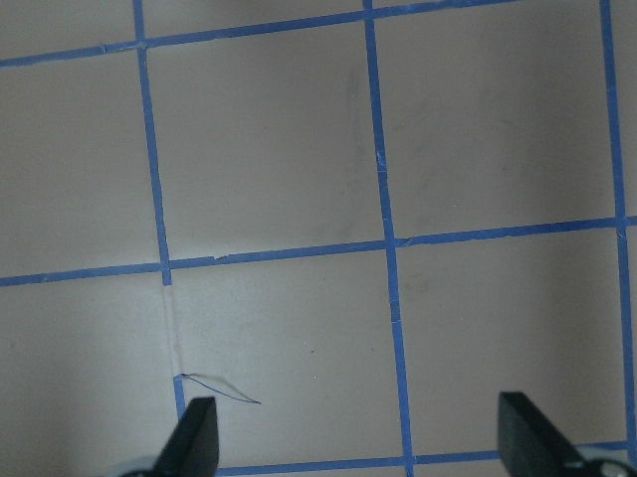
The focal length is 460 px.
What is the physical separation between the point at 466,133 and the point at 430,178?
0.190 ft

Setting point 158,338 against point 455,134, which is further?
point 158,338

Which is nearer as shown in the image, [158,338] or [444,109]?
[444,109]

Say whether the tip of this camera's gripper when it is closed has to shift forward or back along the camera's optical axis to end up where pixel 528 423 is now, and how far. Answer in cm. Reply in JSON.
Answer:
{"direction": "back", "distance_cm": 3.6}

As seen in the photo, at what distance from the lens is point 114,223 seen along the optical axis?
0.506 m

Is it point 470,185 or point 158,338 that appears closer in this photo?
point 470,185

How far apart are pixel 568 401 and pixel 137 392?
0.470 m

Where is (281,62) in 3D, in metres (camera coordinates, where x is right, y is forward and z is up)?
(-0.041, 0.483, 0.185)

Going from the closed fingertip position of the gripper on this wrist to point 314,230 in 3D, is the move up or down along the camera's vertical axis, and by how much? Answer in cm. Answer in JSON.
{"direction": "up", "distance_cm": 6.7}

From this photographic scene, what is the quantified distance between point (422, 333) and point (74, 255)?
1.282 ft

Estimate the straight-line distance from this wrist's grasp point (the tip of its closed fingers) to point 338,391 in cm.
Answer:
36.2

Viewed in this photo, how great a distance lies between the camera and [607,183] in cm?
47.3

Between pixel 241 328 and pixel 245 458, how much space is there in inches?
5.85

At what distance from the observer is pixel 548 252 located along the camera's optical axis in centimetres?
48.1

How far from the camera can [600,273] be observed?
480mm

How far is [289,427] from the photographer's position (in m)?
0.512

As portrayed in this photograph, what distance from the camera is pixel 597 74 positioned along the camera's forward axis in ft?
1.527

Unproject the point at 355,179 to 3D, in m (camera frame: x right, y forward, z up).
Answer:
(0.037, 0.488, 0.062)

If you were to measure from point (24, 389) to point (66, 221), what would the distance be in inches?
7.94

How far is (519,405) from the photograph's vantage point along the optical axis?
133 millimetres

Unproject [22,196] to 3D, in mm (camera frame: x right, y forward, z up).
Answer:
(-330, 510, 47)

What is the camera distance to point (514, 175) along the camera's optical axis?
47.8 centimetres

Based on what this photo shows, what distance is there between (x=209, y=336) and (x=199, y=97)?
25.8 cm

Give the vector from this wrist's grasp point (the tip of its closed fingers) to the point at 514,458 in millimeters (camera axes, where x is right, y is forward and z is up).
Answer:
(44, -27, -6)

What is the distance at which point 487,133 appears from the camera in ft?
1.563
